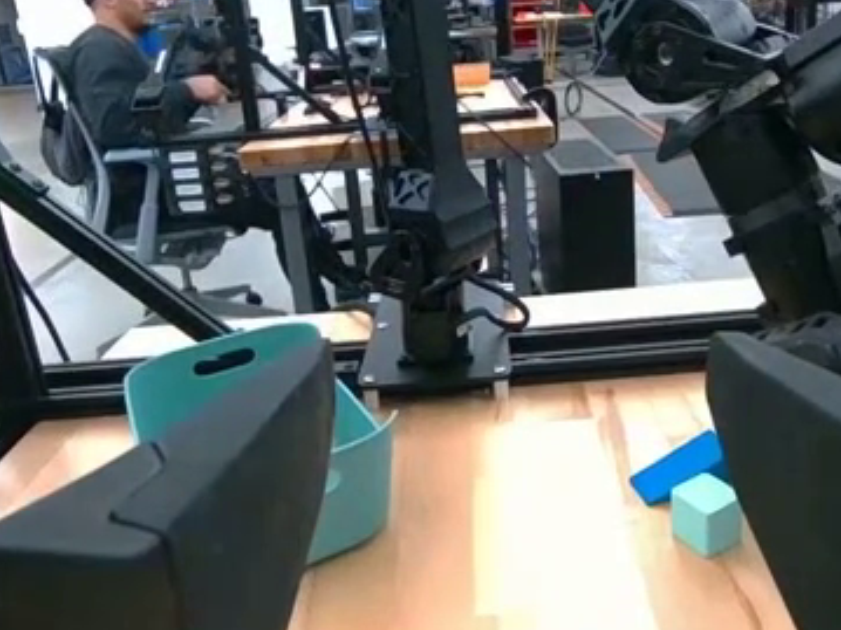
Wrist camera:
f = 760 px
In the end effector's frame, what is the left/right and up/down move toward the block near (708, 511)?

Right 12.6 centimeters and down 23.6 centimeters

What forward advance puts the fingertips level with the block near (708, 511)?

24.6 centimeters

